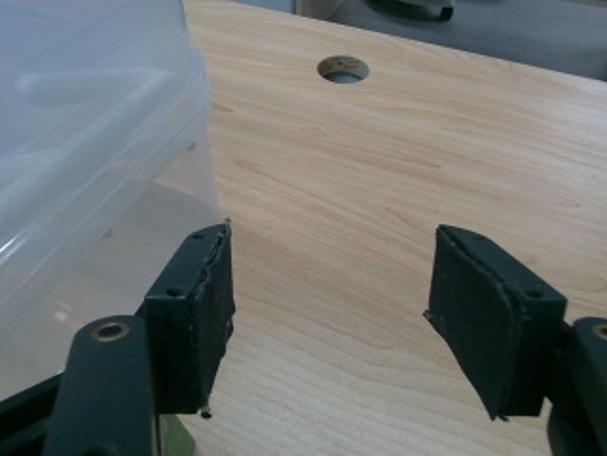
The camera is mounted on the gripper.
The spot at (203, 380) lies at roughly 0.075 m from the camera.
distance from the spot at (497, 130) to the spot at (380, 308) is roughly 0.198 m
The direct distance between the spot at (203, 380) and the spot at (448, 44) works out to 1.744 m.
Depth-wise, the spot at (564, 48) exceeds the spot at (497, 130) by 1.208 m.
From the lens, the spot at (378, 331) is about 0.227 m away.
The camera sees the spot at (590, 94) at a depth of 0.373 m.
